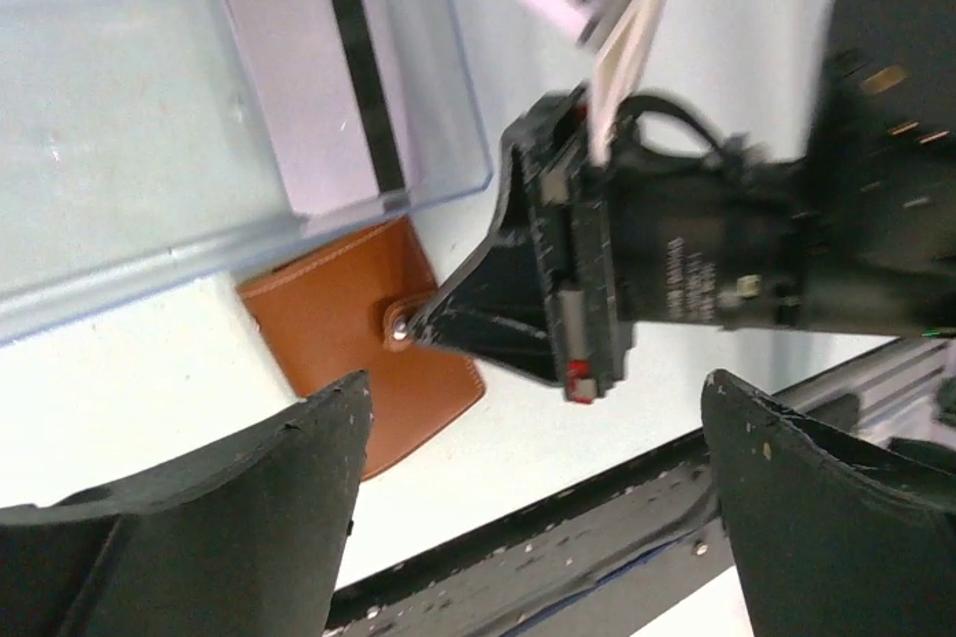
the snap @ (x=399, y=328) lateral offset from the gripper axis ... 6.1 cm left.
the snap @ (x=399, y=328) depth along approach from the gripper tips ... 8.2 cm.
